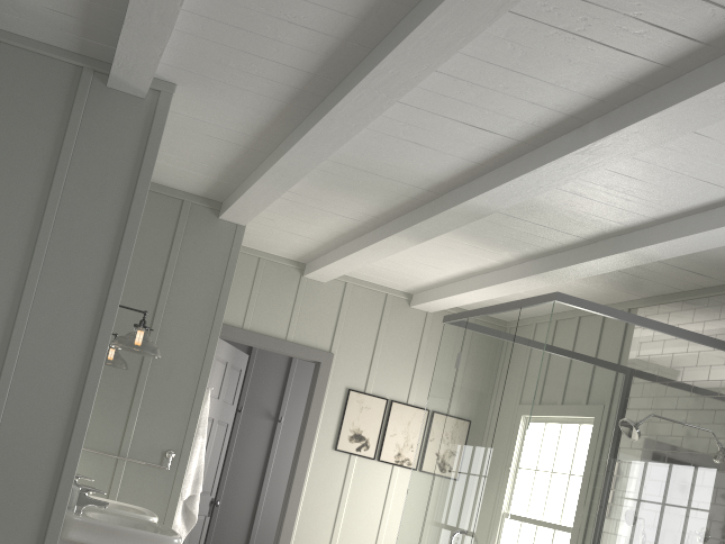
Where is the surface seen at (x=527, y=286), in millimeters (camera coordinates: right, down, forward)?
(968, 90, 6068)

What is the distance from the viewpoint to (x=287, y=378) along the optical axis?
8.47m

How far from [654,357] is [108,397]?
3.00m

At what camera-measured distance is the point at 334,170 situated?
4973 mm

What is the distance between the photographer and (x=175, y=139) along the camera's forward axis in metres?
5.02

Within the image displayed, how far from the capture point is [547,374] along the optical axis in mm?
4571

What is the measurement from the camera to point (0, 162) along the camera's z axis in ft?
13.1

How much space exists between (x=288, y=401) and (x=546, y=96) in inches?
207

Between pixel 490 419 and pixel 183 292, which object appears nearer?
pixel 490 419

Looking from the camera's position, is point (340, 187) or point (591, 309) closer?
point (591, 309)

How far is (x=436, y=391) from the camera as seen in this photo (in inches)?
219

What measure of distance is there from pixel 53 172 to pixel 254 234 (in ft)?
8.93

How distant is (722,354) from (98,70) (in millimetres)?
3130

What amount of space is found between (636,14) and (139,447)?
3854 millimetres

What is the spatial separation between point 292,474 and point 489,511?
2706 mm

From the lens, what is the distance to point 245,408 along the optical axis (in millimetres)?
8316

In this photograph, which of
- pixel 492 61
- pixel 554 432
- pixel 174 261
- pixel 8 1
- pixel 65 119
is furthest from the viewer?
pixel 174 261

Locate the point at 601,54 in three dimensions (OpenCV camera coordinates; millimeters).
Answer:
(736, -672, 3276)

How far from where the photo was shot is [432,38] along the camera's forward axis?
3.17m

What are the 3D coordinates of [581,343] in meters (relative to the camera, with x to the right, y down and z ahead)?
(0.98, 0.33, 4.65)

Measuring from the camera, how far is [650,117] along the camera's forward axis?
11.2 feet

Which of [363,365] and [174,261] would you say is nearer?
[174,261]

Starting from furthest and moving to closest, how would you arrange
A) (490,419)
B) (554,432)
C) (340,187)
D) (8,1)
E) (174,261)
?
(174,261) > (340,187) > (490,419) > (554,432) > (8,1)
